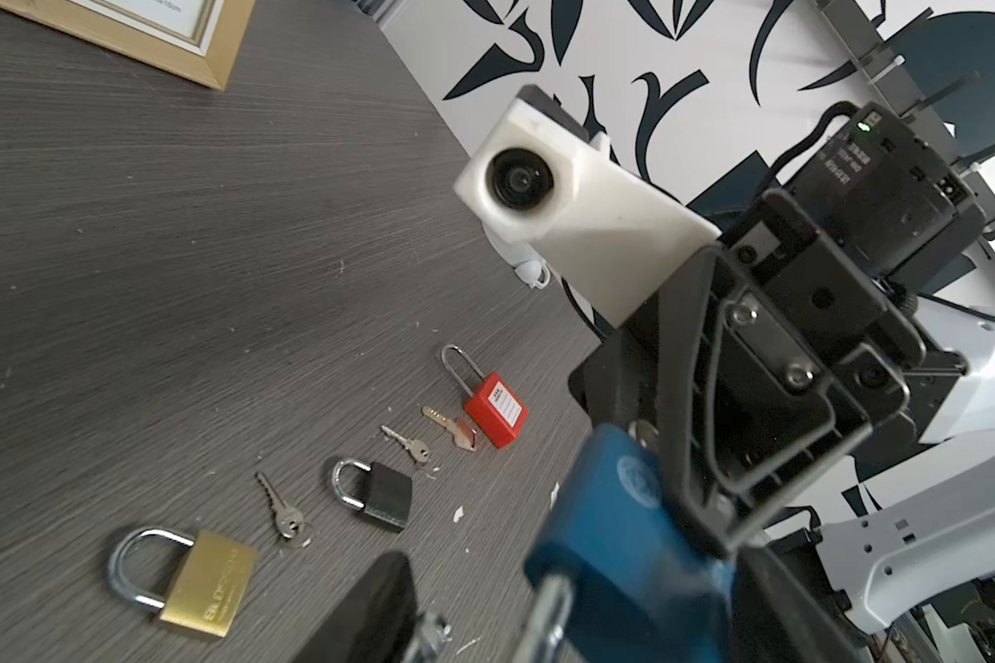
I want to know how far the small key at (282,515) is from the camera. Measure in inches. Answer: 10.7 in
gripper pushed 4.6 in where it points... still short of the brass padlock at (193,583)? Reply YES or NO. Answer: NO
Vertically, in the tool's frame, how far is it from the tool tip's line to the blue padlock at (621,565)? Measure in inches. Answer: Up by 0.5 in
Determine the left-right offset of the brass padlock at (193,583) from the fingertips. Measure in inches. Answer: Left by 6.0 in
How far ahead along the tool axis is the black padlock at (377,494) from the TCP? Measure in inches. Answer: 6.5 in
if the hand moves 20 in straight ahead, does it still fall short of the red padlock at (489,403)
Reply YES or NO. Answer: NO
Work out how far the gripper fingertips are from the shackle at (540,641). Measure in inches. Answer: 1.0 in
